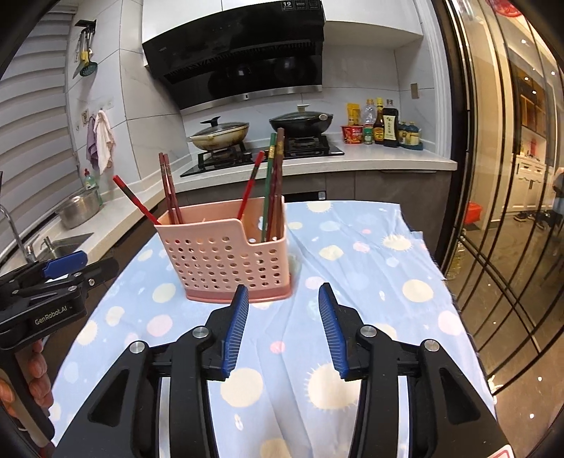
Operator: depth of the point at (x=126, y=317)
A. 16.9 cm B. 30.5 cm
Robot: B. 30.5 cm
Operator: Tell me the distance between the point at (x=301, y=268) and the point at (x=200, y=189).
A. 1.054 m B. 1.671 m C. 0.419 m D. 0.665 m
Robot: D. 0.665 m
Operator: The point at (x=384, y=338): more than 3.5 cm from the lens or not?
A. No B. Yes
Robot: B. Yes
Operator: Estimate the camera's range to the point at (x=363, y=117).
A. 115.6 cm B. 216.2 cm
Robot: A. 115.6 cm
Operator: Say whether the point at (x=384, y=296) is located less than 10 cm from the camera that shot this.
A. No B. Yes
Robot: A. No
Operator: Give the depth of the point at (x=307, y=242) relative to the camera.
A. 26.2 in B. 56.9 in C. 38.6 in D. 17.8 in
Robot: D. 17.8 in
